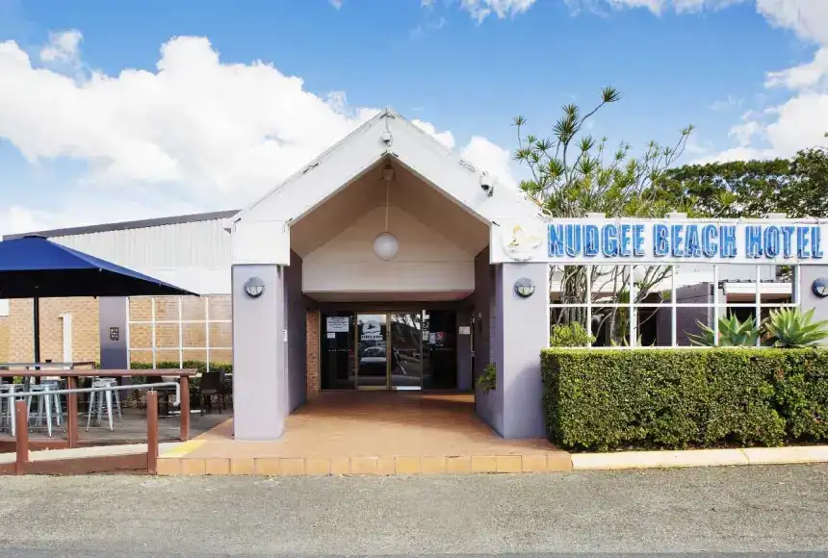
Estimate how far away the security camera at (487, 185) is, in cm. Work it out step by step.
Endpoints: (487, 172), (487, 195)
Physical size ≈ 31.4 cm
Apparent size = 195 − 172 = 23 px
Focal length ≈ 630 px
Distance = focal length × physical size / apparent size = 630 × 31.4 / 23 = 860.1 cm
